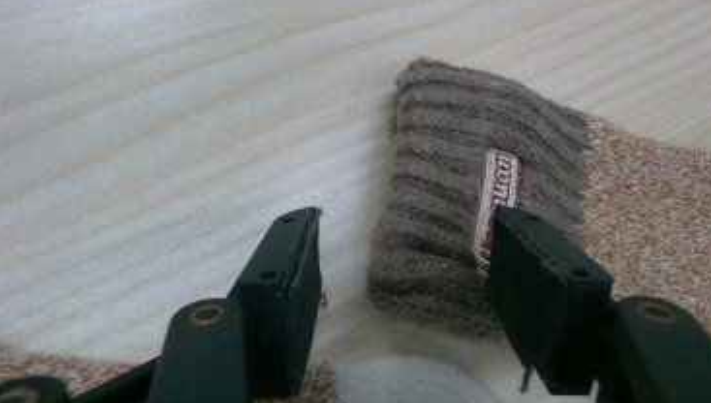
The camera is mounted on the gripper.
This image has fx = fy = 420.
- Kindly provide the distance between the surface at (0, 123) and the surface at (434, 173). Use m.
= 0.118
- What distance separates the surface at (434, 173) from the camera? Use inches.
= 4.4
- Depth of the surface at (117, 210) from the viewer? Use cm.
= 11.6
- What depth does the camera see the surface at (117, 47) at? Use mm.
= 132
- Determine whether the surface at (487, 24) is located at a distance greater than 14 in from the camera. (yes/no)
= No
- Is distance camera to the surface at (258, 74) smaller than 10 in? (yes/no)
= Yes
